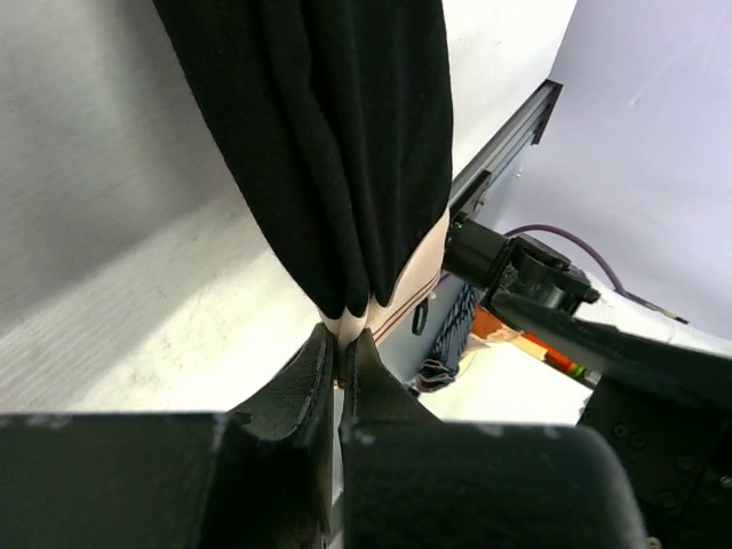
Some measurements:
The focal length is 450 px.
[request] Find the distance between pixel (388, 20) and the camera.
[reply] Roughly 13 centimetres.
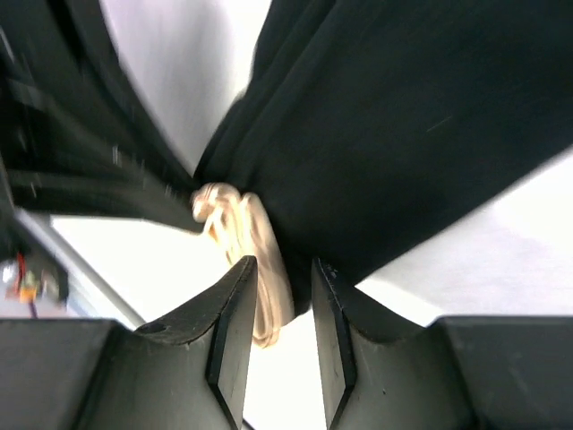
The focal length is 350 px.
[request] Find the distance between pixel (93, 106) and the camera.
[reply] Roughly 12 centimetres.
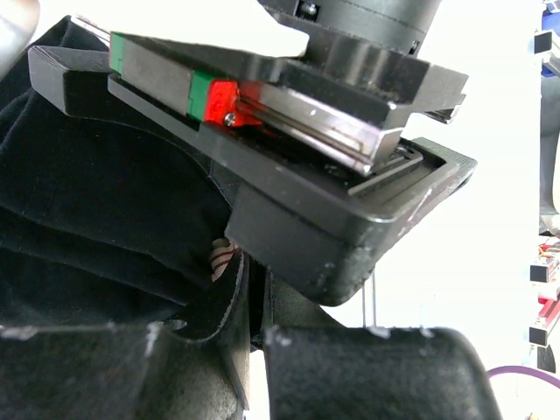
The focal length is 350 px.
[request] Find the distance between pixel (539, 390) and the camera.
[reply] Roughly 58 centimetres.
